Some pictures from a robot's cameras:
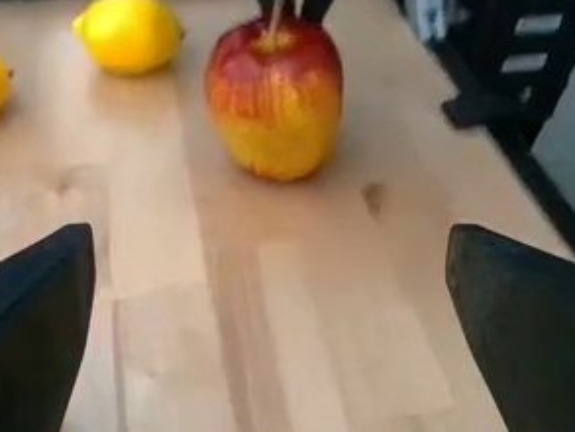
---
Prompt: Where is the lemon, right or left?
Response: left

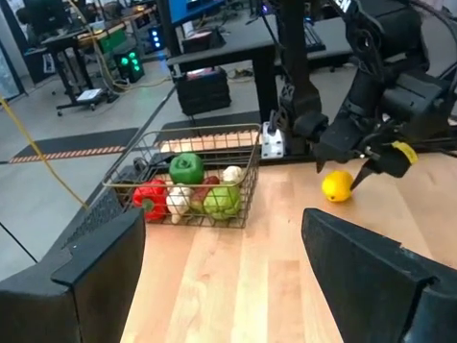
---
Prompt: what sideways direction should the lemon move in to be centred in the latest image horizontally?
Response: left

